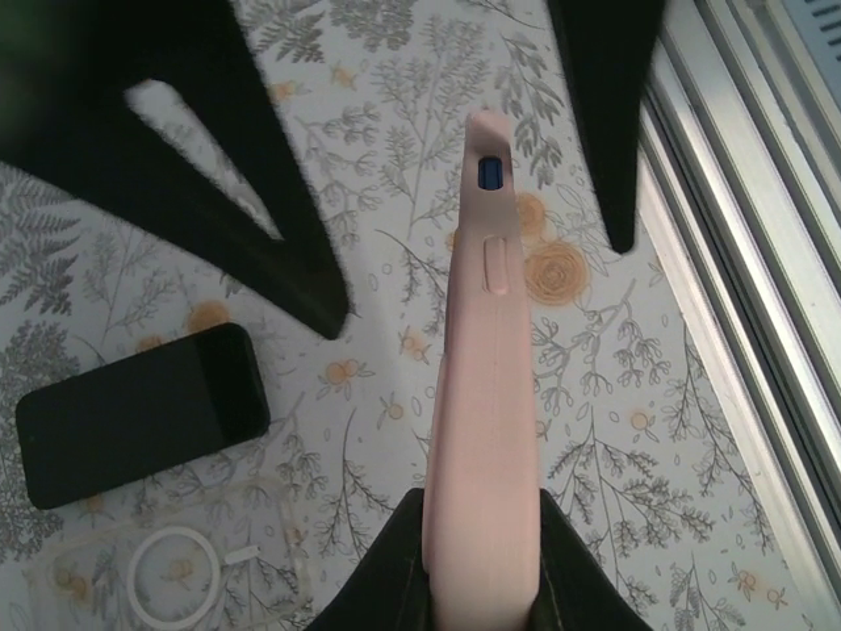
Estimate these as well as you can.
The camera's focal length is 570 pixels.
To grasp the bare black phone near (170, 404), the gripper must open about 2.7in.
Between the pink case near (484, 456) and the bare black phone near (170, 404), the object deeper in the scene is the bare black phone.
From the bare black phone near (170, 404) to the pink case near (484, 456) it is 12.6in.
The object referred to as the bare black phone near (170, 404) is roughly 5.9in long.
